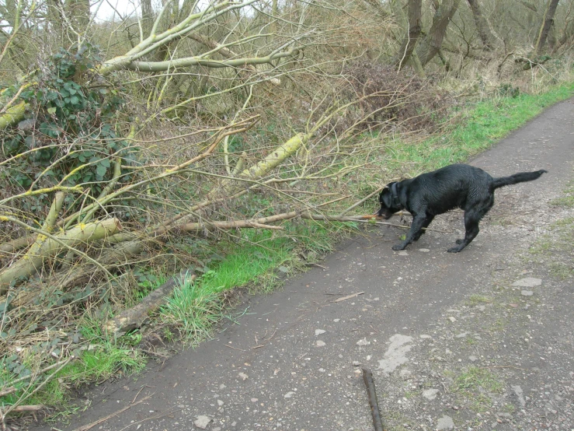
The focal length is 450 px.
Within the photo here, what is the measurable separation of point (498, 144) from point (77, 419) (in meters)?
8.88

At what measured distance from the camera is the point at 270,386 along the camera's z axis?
3404 millimetres

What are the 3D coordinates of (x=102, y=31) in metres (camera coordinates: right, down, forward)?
(-3.10, -3.09, 7.59)

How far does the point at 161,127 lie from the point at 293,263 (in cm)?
234

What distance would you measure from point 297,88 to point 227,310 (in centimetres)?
532

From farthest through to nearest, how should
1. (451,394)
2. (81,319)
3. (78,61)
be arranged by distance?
(78,61) > (81,319) > (451,394)

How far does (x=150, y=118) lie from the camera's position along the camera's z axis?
207 inches

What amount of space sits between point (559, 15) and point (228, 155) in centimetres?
2240

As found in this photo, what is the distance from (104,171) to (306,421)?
3.35 m

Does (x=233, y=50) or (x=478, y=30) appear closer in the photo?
(x=233, y=50)

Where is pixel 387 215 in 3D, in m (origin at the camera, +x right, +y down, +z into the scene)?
(1.31, -0.01, 5.91)

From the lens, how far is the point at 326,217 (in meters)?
5.60

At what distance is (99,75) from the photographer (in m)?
5.18

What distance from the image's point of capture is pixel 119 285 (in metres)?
4.51

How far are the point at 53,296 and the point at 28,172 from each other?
4.70 feet

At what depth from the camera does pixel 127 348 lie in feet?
12.7

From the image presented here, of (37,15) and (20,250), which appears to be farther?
(37,15)

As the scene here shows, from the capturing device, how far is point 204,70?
8352 mm

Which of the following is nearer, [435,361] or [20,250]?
[435,361]

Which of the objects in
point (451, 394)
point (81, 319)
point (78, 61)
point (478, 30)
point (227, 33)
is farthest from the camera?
point (478, 30)

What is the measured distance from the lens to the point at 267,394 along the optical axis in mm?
3328

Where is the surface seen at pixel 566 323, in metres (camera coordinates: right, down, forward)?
(2.31, 0.89, 3.72)

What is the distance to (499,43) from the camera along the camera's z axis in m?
16.1
